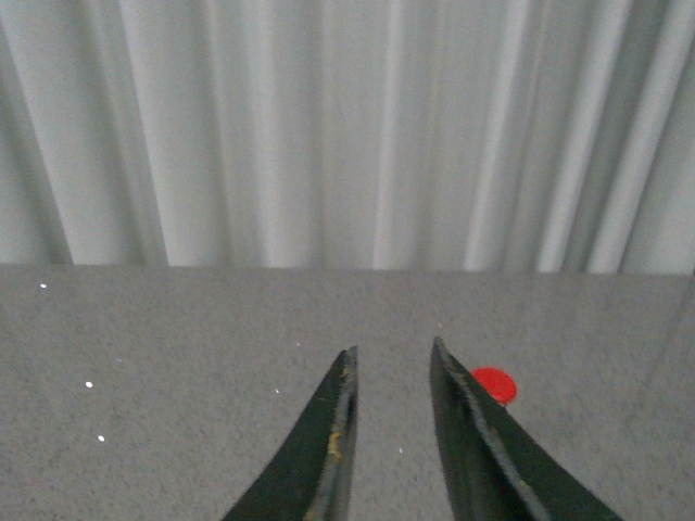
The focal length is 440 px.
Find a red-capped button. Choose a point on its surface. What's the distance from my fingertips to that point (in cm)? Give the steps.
Where the fingertips would meet: pixel (385, 358), depth ≈ 10.2 cm
Red-capped button: pixel (493, 379), depth ≈ 33.9 cm
Forward = object depth - fingertip depth = 33.9 - 10.2 = 23.7 cm
Right of the fingertips ≈ 10.6 cm
Down from the fingertips ≈ 6.7 cm
Total distance = sqrt(forward^2 + right^2 + down^2) = sqrt(23.7^2 + 10.6^2 + 6.7^2) = 26.8 cm
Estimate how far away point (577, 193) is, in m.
0.611
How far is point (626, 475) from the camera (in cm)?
34.8
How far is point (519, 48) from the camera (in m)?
0.522
